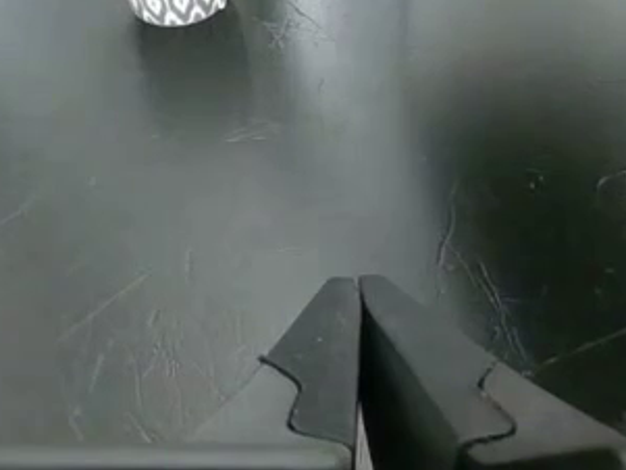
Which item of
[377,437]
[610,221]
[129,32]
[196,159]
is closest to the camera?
[377,437]

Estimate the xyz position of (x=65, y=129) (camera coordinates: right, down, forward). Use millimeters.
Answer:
(-137, -58, 362)

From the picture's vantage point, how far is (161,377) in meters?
0.268

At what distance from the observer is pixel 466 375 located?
7.1 centimetres

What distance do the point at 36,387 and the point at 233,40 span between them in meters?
0.235

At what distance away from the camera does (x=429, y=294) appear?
28.6 cm

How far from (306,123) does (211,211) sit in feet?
0.244

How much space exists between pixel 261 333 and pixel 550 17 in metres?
0.270

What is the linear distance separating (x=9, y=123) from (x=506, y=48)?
0.288m

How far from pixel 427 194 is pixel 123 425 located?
16.8 cm

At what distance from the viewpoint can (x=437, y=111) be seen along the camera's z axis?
1.173 feet

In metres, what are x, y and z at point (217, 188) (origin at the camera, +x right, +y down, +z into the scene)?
(-0.047, -0.023, 0.329)

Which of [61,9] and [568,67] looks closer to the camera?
[568,67]

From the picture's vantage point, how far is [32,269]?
11.95 inches

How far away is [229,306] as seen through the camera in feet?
0.942

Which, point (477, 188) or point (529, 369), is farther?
point (477, 188)

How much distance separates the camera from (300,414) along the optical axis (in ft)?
0.209

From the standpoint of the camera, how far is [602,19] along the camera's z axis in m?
0.401

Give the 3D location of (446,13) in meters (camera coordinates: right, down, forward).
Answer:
(0.083, -0.138, 0.413)

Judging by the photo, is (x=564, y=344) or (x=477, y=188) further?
(x=477, y=188)

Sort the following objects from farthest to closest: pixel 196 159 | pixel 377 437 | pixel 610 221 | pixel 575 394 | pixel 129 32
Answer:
pixel 129 32 > pixel 196 159 > pixel 610 221 > pixel 575 394 > pixel 377 437

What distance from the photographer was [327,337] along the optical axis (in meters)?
0.081

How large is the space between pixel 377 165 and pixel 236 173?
0.232 ft
